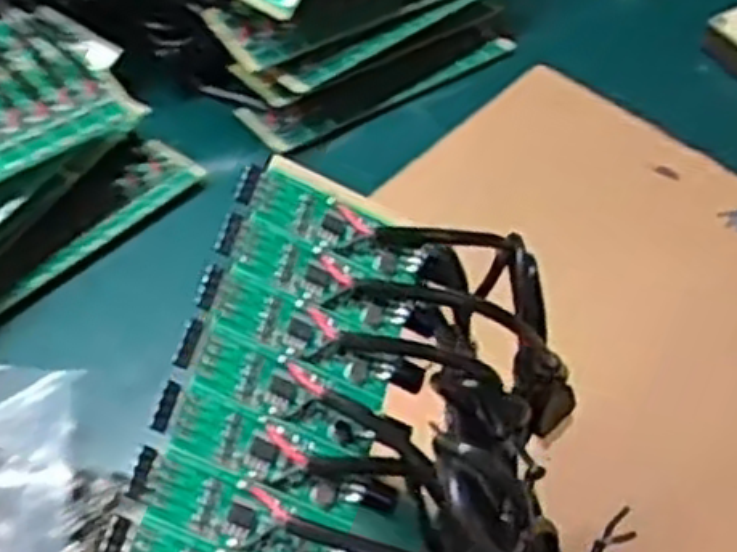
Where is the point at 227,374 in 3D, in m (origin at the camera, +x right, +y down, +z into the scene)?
(-0.027, 0.019, 0.202)

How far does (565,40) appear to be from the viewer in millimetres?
577

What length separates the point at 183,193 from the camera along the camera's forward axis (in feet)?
1.564

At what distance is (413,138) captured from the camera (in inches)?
20.76

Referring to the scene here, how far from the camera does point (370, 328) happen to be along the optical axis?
0.220 metres

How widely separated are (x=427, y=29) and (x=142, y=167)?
0.519ft

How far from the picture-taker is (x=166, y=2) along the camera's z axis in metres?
0.497

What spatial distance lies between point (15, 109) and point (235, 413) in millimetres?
266

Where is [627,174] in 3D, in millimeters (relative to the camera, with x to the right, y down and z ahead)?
(107, -43, 471)

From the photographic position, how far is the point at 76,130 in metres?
0.429

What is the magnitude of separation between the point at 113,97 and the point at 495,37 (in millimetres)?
213

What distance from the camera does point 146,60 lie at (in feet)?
1.674

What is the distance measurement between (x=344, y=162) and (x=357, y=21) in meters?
0.067

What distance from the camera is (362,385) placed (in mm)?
213

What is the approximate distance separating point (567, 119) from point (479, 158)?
1.88 inches

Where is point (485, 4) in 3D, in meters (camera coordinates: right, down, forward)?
(0.058, -0.139, 0.560)

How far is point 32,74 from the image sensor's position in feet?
1.413
